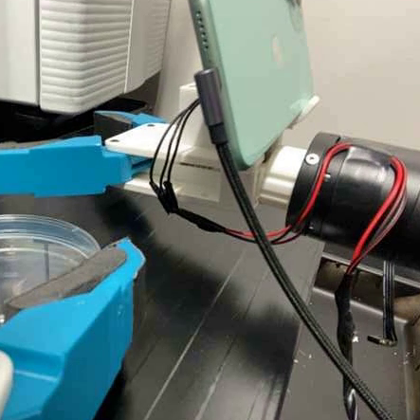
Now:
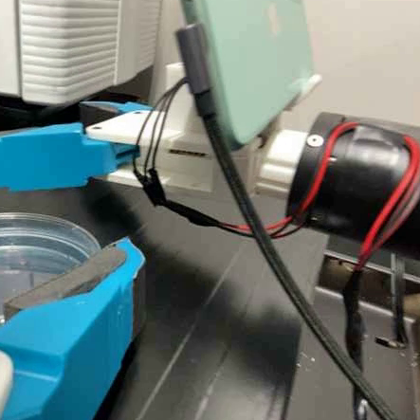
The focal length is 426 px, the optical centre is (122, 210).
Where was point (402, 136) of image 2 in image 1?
[389, 156]
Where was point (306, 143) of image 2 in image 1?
[305, 161]
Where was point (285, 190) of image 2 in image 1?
[285, 201]
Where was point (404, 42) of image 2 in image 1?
[403, 53]
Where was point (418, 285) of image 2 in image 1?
[413, 288]
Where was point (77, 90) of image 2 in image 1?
[91, 99]
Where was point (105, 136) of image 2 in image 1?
[123, 148]
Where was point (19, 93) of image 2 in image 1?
[37, 102]
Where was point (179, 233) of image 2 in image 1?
[187, 237]
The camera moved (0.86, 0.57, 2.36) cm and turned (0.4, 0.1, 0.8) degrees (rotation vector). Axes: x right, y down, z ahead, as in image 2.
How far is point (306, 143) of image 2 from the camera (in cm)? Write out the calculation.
In image 1: (305, 161)
Lens distortion: small
Without the rotation = (305, 161) rotated by (-0.4, -0.1, -0.8) degrees = (303, 162)
Parallax in y = 162 - 143 = 19 px
Pixels from centre = 162 - 210 = -48 px
Depth = (focal length · move down - pixels from centre · move ahead) / parallax = (426 · 0.57 - (-48) · 2.36) / 19 = (242.82 - (-113.28)) / 19 = 356.1 / 19 = 18.7 cm
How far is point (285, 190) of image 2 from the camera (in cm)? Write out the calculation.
In image 1: (285, 201)
Lens distortion: small
Without the rotation = (285, 201) rotated by (-0.4, -0.1, -0.8) degrees = (284, 202)
Parallax in y = 202 - 190 = 12 px
Pixels from centre = 202 - 210 = -8 px
Depth = (focal length · move down - pixels from centre · move ahead) / parallax = (426 · 0.57 - (-8) · 2.36) / 12 = (242.82 - (-18.88)) / 12 = 261.7 / 12 = 21.8 cm
